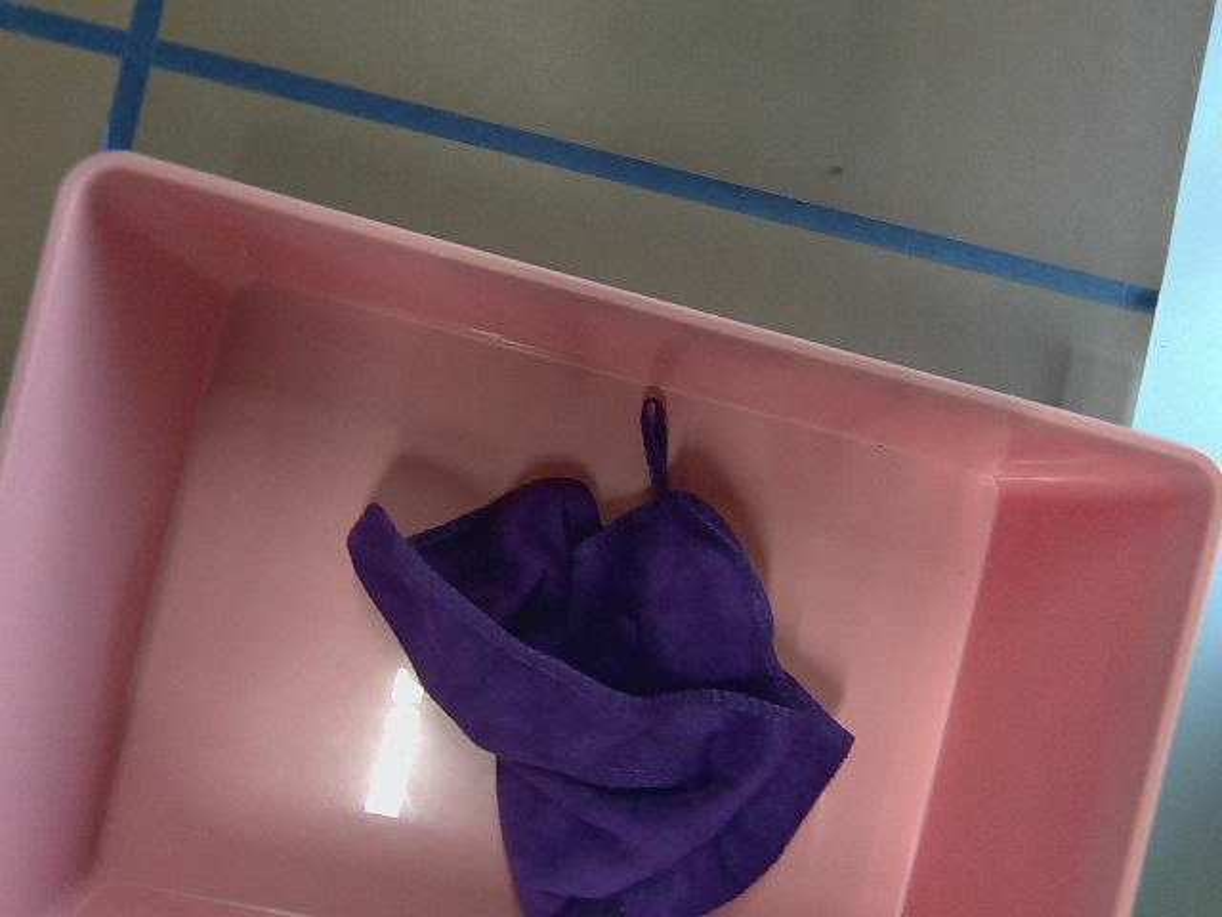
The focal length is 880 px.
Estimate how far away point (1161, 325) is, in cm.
35.8
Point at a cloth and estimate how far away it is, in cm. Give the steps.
Position in the image: (600, 654)
Opposite edges: (474, 740), (765, 596)
Apparent size = √((765 - 474)² + (740 - 596)²) = 325 px
Real size ≈ 10.9 cm
Distance from the camera = focal length · real size / apparent size = 880 · 10.9 / 325 = 29.5 cm
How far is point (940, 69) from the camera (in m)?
0.347
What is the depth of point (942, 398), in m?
0.249
